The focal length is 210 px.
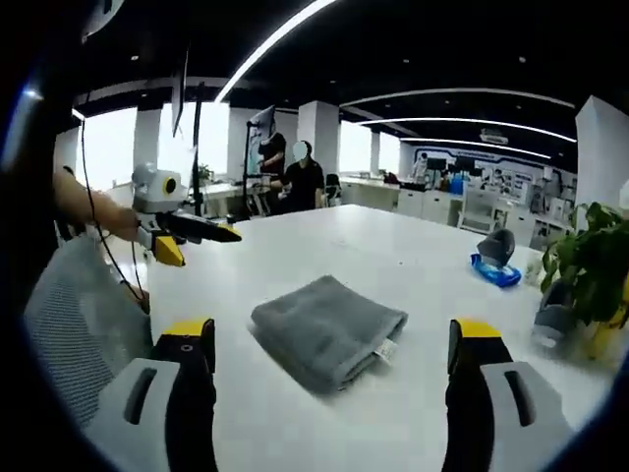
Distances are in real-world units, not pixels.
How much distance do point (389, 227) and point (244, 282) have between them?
2.171 feet

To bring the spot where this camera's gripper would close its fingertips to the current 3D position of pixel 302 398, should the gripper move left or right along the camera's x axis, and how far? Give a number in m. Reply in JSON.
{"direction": "left", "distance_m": 0.040}

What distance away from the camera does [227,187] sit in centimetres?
243.9

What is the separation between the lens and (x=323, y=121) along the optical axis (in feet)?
13.97

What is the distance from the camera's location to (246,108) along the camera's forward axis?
13.594 feet

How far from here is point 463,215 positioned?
7.388 ft

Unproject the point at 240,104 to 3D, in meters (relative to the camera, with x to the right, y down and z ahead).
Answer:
(-2.067, -2.963, 4.019)

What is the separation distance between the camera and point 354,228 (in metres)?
0.86

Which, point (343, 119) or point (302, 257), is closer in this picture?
point (302, 257)

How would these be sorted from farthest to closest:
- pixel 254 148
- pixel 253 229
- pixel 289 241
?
pixel 254 148, pixel 253 229, pixel 289 241

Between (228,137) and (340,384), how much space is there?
501.4 centimetres

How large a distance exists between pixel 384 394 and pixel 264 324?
0.639ft

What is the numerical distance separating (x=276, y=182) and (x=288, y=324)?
230.6 centimetres

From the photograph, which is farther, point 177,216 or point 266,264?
point 266,264

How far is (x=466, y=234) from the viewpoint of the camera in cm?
81.4

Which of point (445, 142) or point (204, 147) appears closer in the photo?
point (204, 147)

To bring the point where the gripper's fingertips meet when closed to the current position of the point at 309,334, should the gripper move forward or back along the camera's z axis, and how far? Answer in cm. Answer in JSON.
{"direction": "forward", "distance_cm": 12.4}

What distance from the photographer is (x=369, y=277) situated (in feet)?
1.54

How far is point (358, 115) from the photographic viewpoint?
5185 mm

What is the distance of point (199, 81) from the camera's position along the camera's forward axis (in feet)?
8.83

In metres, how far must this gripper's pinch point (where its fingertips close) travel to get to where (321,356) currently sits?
0.13

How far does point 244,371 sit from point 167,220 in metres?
0.25

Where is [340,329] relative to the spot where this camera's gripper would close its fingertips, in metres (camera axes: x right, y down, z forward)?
(0.008, 0.083, 0.133)

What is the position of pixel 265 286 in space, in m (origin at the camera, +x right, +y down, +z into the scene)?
(-0.129, 0.123, 0.417)

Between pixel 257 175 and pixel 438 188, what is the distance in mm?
2966

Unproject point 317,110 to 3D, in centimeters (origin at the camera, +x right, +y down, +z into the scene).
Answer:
(-19.6, -262.7, 410.1)

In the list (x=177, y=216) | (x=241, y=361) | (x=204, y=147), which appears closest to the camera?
(x=241, y=361)
